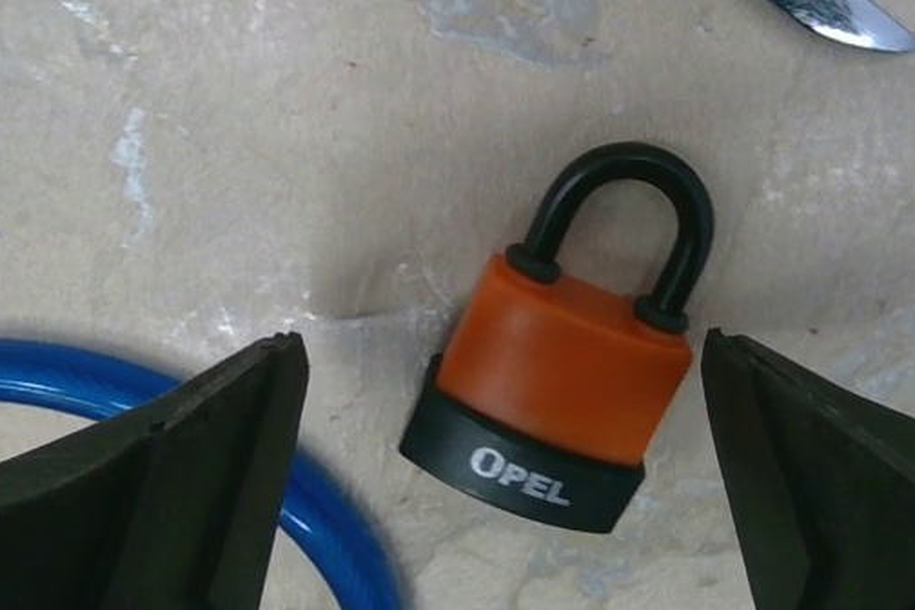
length (the orange padlock): 7.2 cm.
width of the orange padlock in scene: 4.1 cm.
camera range to the orange padlock: 14.0 cm.
